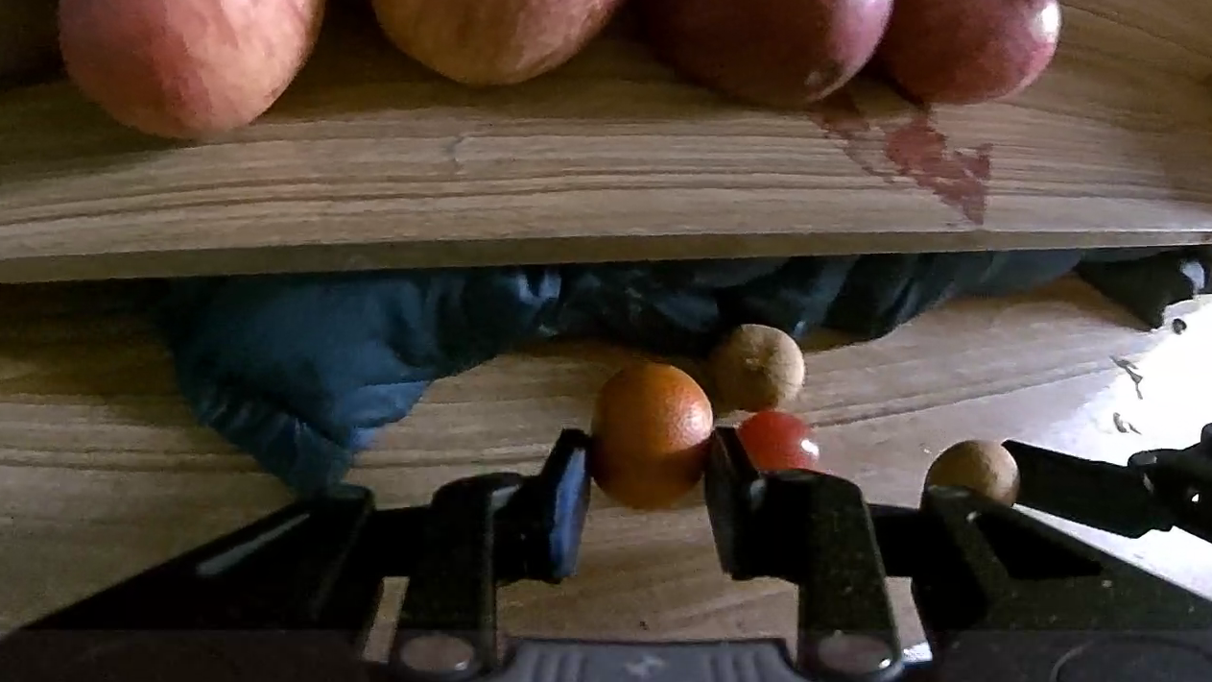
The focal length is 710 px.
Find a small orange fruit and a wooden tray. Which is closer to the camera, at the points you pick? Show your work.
Small orange fruit: pixel (653, 421), depth ≈ 14.1 cm
Wooden tray: pixel (1176, 121), depth ≈ 27.7 cm
Depths: 14.1 < 27.7
Answer: small orange fruit
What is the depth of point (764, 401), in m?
0.205
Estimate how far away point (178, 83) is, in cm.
11.5
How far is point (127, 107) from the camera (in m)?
0.117
